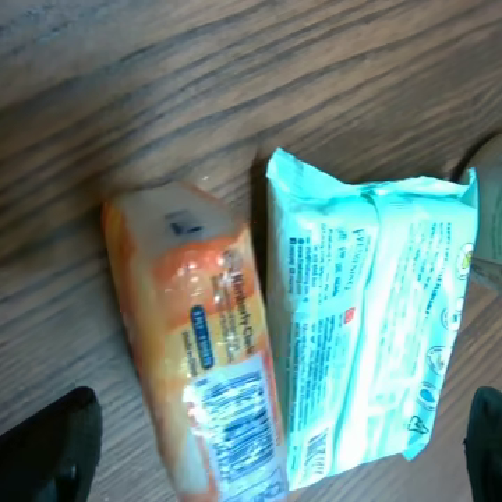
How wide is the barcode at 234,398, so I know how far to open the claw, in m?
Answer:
About 0.014 m
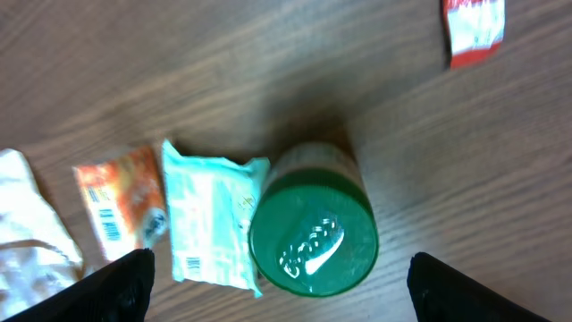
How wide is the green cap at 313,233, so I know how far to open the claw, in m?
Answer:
About 0.062 m
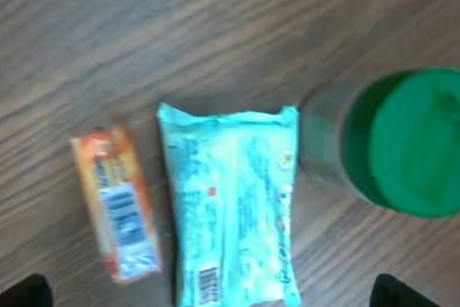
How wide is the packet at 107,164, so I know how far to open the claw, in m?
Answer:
About 0.027 m
